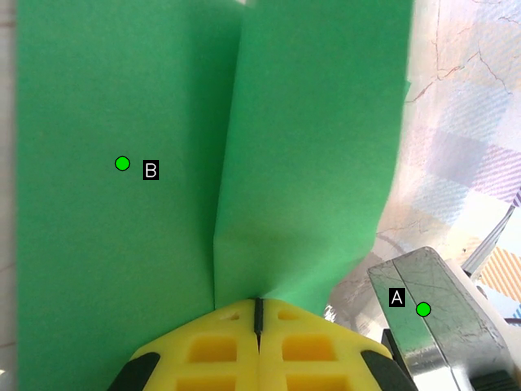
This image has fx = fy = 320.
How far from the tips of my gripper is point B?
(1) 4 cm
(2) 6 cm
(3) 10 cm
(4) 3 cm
(2)
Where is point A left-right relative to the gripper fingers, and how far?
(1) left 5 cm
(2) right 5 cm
(2)
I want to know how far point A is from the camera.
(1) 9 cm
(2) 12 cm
(1)
